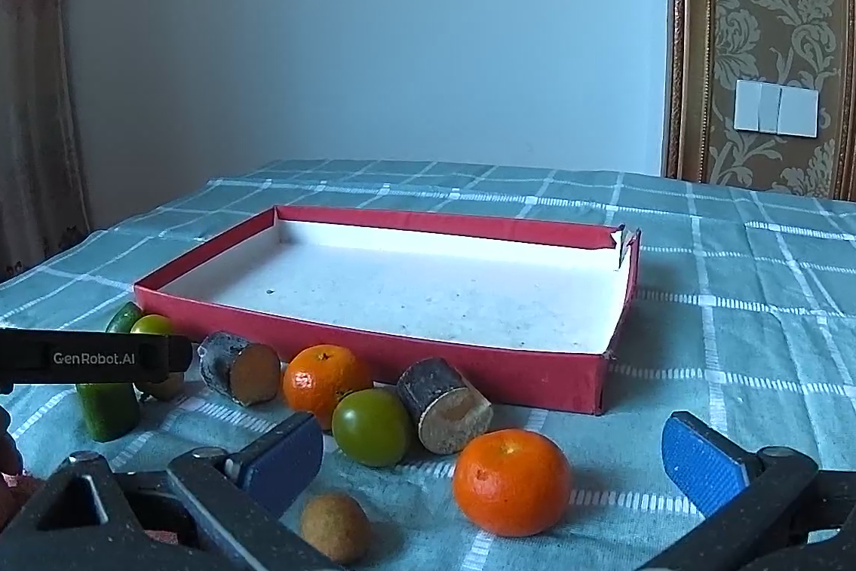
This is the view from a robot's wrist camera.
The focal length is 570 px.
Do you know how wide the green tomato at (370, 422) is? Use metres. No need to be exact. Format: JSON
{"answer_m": 0.04}
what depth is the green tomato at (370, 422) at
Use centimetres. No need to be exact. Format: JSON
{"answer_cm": 23}
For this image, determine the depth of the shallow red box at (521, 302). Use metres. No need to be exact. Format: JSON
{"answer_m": 0.38}
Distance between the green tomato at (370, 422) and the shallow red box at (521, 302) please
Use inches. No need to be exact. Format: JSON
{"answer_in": 7}
